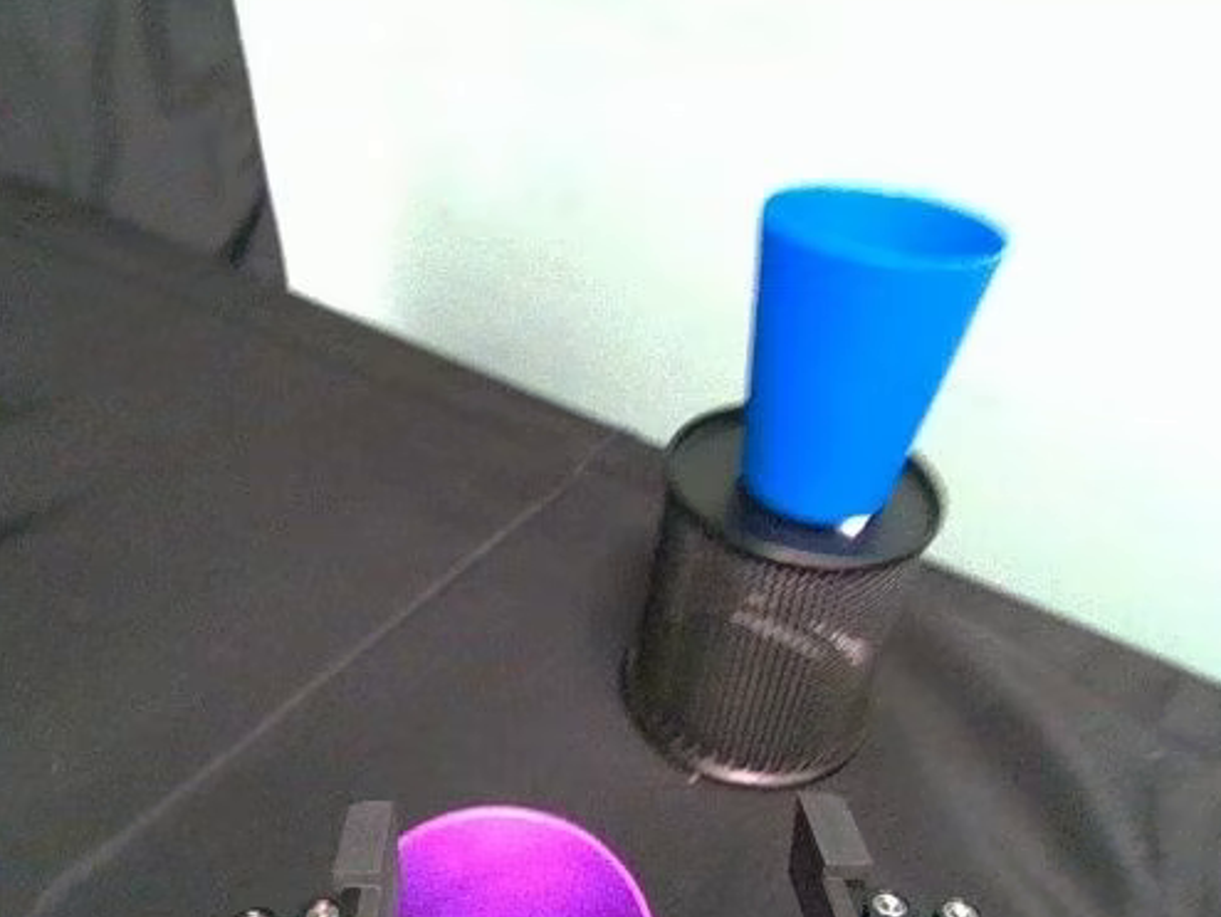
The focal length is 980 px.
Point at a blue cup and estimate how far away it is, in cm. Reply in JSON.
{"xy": [868, 278], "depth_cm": 23.1}
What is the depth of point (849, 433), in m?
0.260
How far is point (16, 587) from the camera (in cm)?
37.9
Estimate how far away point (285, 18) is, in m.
0.903
